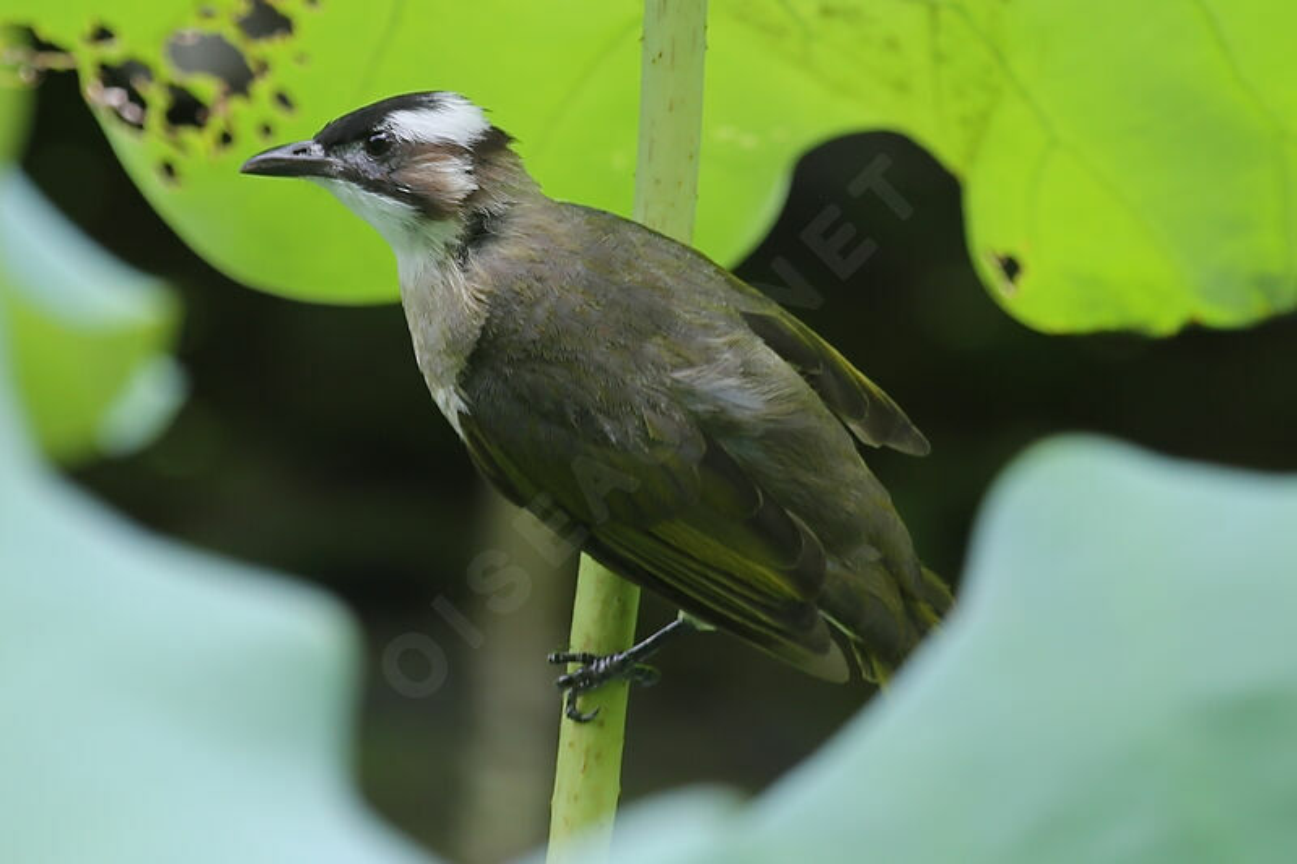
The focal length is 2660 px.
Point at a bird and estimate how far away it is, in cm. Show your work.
Location: (636, 397)
Edge pixels: (334, 120), (908, 650)
Size in the image = √((908 − 334)² + (650 − 120)²) = 781 px
Real size ≈ 12.3 cm
Depth = focal length × real size / size in the image = 2660 × 12.3 / 781 = 41.9 cm
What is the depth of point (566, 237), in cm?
41.3
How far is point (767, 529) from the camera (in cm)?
42.4
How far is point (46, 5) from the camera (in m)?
0.412
